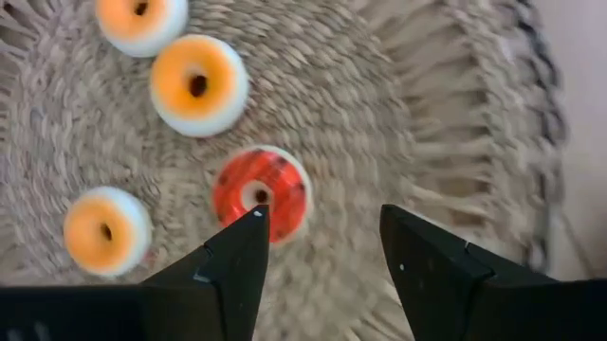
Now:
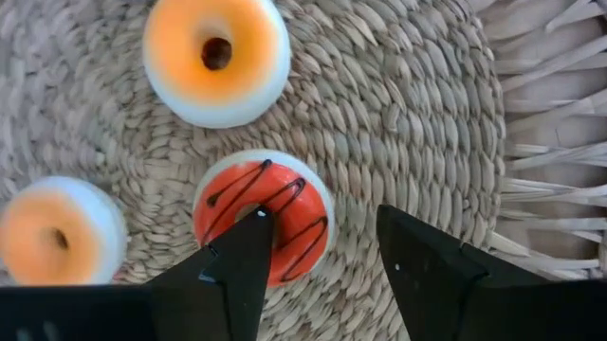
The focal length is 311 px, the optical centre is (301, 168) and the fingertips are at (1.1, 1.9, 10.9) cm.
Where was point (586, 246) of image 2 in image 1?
[479, 186]
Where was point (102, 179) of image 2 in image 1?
[130, 188]
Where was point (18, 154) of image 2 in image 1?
[70, 178]
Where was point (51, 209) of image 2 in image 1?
[98, 210]
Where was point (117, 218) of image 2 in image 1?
[143, 214]
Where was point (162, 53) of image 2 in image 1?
[163, 90]
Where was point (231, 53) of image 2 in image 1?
[208, 84]
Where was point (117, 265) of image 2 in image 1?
[145, 249]
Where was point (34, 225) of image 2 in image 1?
[87, 224]
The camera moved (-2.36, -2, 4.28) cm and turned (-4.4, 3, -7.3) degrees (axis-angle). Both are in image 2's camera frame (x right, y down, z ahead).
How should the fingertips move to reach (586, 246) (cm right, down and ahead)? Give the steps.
Match in image 1: (479, 186)
Lens distortion: small
With the camera's turn undone = (479, 186) rotated by (4.4, -3, 7.3) degrees = (455, 183)
Parallax in x = 455 - 586 = -131 px
Pixels from centre = 455 - 301 = 154 px
Depth = (focal length * move right - pixels from centre * move ahead) / parallax = (311 * (-2.36) - 154 * 4.28) / (-131) = (-733.96 - 659.12) / (-131) = -1393.08 / (-131) = 10.6 cm
Right of the camera: about 9.9 cm
Down from the camera: about 2.7 cm
Offset = (right, down, depth) - fingertips = (9.9, 2.7, 10.6) - (1.1, 1.9, 10.9) = (8.8, 0.8, -0.3) cm
Would closing now pinch that exact spot? no
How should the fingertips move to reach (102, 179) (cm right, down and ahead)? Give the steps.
Match in image 1: (130, 188)
Lens distortion: small
With the camera's turn undone = (130, 188) rotated by (4.4, -3, 7.3) degrees = (108, 141)
Parallax in y = 141 - 179 = -38 px
Pixels from centre = 141 - 168 = -27 px
Depth = (focal length * move down - pixels from centre * move ahead) / parallax = (311 * (-2) - (-27) * 4.28) / (-38) = (-622 - (-115.56)) / (-38) = -506.44 / (-38) = 13.3 cm
Right of the camera = (x - centre x) * depth / focal length = (102 - 301) * 13.3 / 311 = -8.5 cm
Down from the camera = (y - centre y) * depth / focal length = (179 - 168) * 13.3 / 311 = 0.5 cm
Offset = (right, down, depth) - fingertips = (-8.5, 0.5, 13.3) - (1.1, 1.9, 10.9) = (-9.6, -1.4, 2.4) cm
Would closing now pinch that exact spot? no
